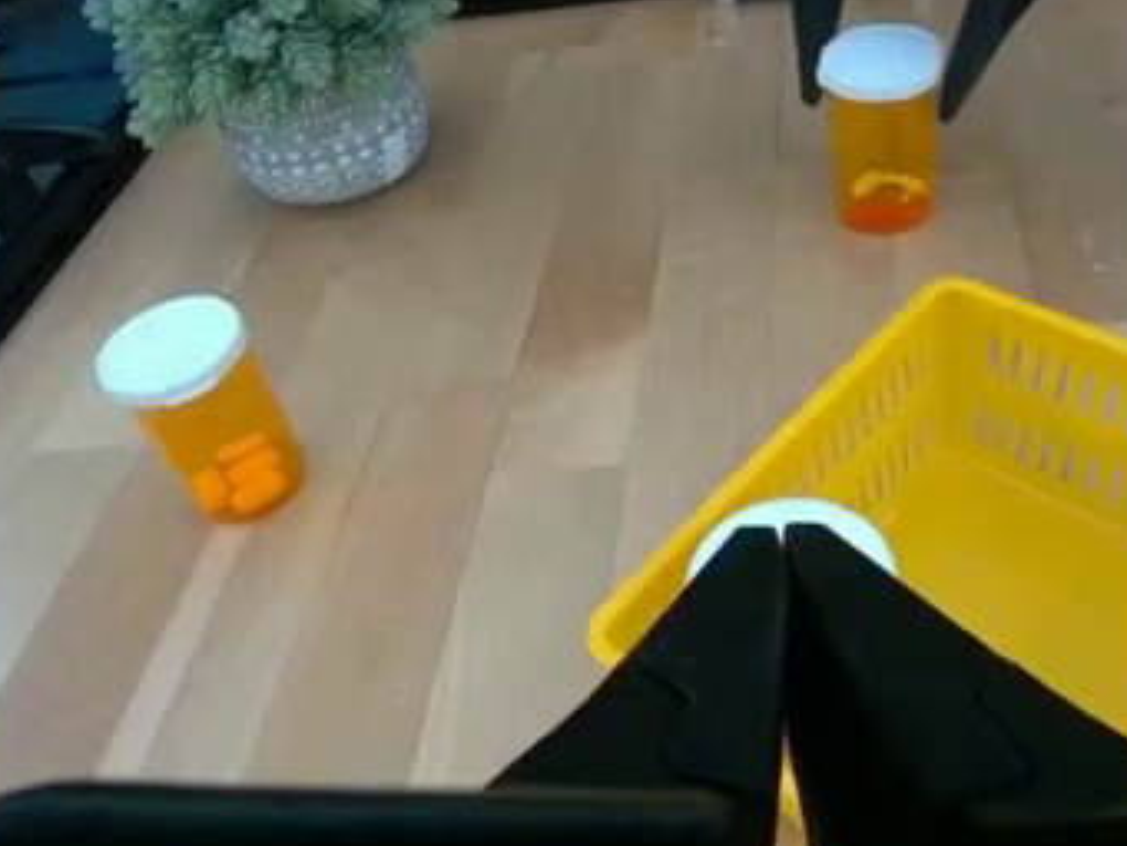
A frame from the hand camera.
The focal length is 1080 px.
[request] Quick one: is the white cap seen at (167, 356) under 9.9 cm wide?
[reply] yes
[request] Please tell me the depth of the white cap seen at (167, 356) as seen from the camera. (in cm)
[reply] 32.1
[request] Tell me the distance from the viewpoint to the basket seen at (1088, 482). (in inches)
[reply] 11.7
